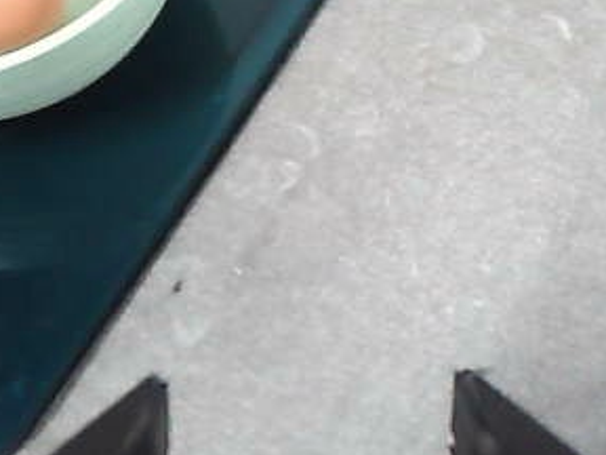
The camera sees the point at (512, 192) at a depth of 275 mm.
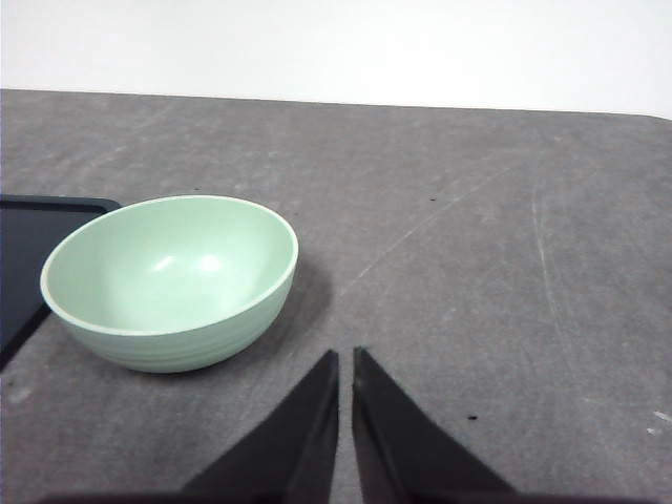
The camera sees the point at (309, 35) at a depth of 640 mm.
